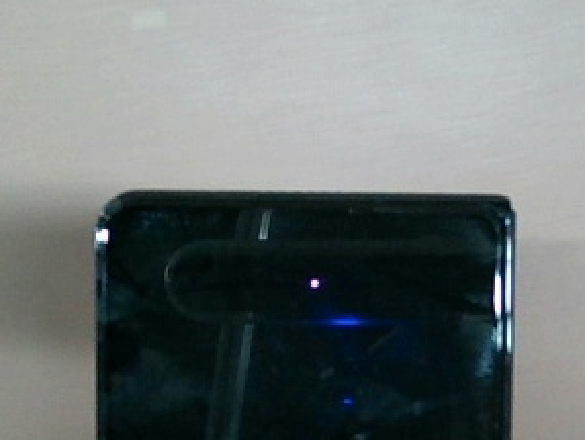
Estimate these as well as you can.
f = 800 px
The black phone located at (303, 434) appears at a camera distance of 128 mm.
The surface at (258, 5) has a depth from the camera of 184 mm.
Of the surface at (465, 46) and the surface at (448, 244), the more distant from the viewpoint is the surface at (465, 46).
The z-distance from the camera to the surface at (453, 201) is 130 mm.
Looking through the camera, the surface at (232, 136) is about 186 mm away.
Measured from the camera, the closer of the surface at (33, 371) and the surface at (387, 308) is the surface at (387, 308).
